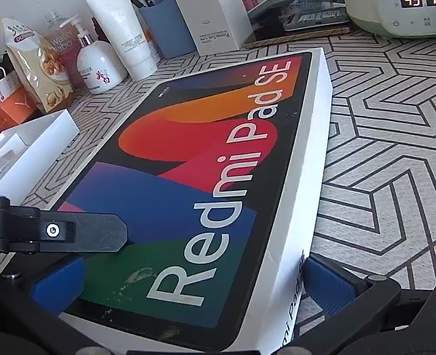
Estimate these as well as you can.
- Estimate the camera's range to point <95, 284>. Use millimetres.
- ~130 millimetres
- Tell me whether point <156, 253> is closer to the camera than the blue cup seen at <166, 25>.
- yes
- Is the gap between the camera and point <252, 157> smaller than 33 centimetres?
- yes
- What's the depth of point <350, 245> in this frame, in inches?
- ~6.6 inches
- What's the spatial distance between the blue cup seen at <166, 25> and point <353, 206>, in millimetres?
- ~449 millimetres
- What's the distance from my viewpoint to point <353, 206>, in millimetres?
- ~187 millimetres
